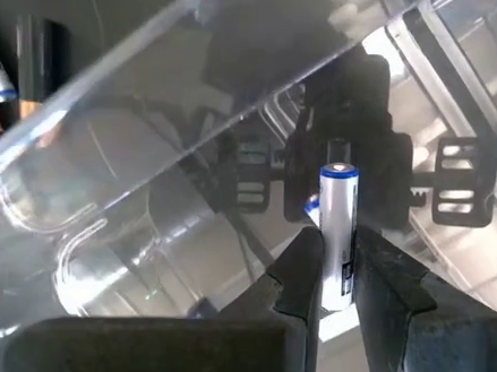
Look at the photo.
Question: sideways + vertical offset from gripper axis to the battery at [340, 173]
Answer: Right: 0.1 centimetres; up: 2.3 centimetres.

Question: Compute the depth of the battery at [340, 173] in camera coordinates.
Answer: 9.8 centimetres.

